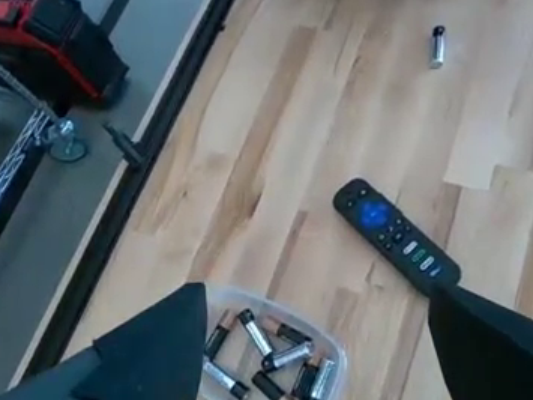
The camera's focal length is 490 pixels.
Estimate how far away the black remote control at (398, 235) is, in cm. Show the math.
Real size ~ 3.9 cm
Opposite edges: (381, 254), (411, 223)
Size in pixels = sqrt((411 - 381)**2 + (254 - 223)**2) = 43 px
Depth = focal length * real size / size in pixels = 490 * 3.9 / 43 = 44.4 cm
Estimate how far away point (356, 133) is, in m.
0.525
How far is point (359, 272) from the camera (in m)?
0.467
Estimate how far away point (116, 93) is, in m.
1.571
